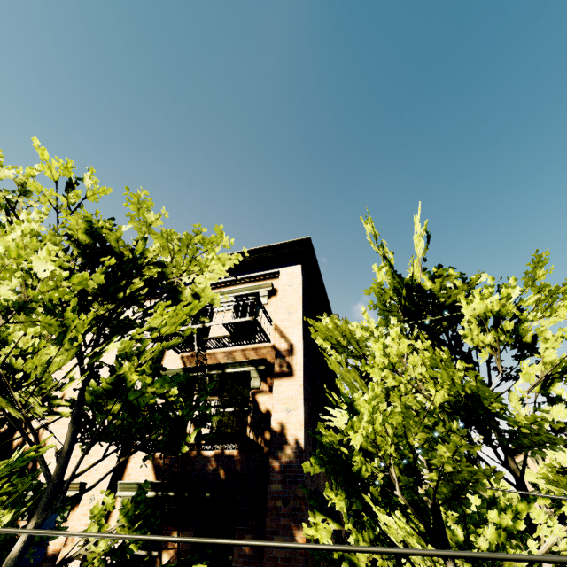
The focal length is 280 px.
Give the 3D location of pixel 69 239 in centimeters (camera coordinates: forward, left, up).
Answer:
(511, 386, 79)

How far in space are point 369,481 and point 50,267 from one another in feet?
17.7

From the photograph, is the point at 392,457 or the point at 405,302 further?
the point at 405,302

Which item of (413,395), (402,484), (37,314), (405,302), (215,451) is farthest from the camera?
(215,451)

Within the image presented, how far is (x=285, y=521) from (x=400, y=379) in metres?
3.76

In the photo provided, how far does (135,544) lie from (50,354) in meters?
3.55

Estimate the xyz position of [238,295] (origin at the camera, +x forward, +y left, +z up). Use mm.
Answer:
(10500, 1657, -443)

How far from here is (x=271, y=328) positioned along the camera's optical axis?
929 cm

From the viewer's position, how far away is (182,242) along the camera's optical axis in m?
5.27

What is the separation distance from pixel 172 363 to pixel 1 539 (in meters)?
5.27

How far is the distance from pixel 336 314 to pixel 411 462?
34.4ft

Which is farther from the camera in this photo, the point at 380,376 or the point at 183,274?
the point at 183,274

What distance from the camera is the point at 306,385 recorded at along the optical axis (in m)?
7.81

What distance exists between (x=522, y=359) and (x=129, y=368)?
7287 mm

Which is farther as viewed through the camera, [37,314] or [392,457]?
[392,457]

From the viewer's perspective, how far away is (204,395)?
4793 millimetres

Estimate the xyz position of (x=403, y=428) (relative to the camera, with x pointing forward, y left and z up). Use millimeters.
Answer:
(4395, -1861, -2245)

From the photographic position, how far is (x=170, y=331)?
12.3 feet

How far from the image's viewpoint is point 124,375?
3781mm

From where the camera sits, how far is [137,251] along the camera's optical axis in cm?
500

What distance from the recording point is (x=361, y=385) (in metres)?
5.96

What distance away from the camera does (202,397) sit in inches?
188

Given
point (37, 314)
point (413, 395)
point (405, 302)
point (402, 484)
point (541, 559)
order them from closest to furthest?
point (541, 559) → point (37, 314) → point (402, 484) → point (413, 395) → point (405, 302)
